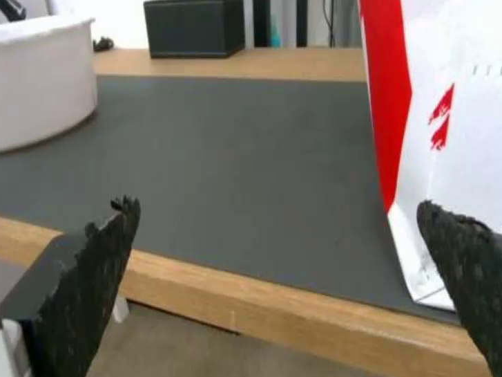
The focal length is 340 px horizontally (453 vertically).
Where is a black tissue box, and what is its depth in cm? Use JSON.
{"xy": [201, 28], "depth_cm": 72.0}
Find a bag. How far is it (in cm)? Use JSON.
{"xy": [472, 43], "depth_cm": 15.6}
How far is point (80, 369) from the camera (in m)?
0.09
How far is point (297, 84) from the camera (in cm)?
54.0
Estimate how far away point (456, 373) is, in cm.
18.3
